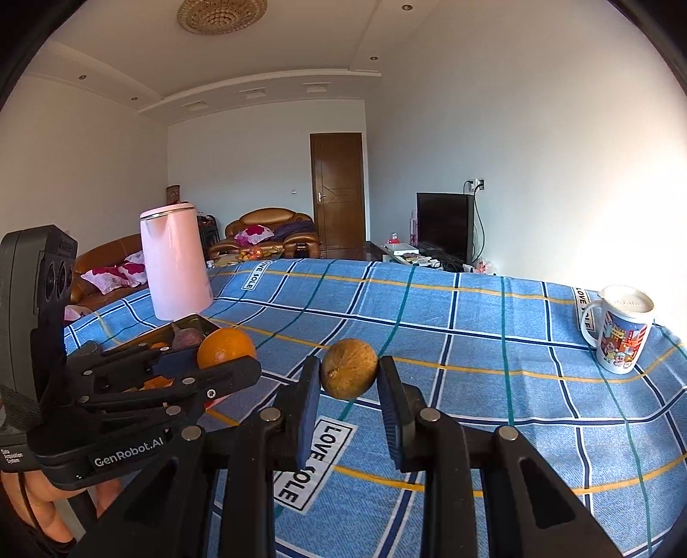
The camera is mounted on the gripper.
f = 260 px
<question>How wide is the brown fruit at (348,374), for grasping purposes (millimeters)? Roughly is fine. Reply in plain English.</question>
<answer>A gripper closing on the brown fruit at (348,374) needs an opening of about 25 millimeters.</answer>
<question>Camera distance of the brown fruit at (348,374) (millimeters)? Roughly is fine. Reply in plain English.</question>
<answer>The picture puts the brown fruit at (348,374) at a depth of 108 millimeters.</answer>
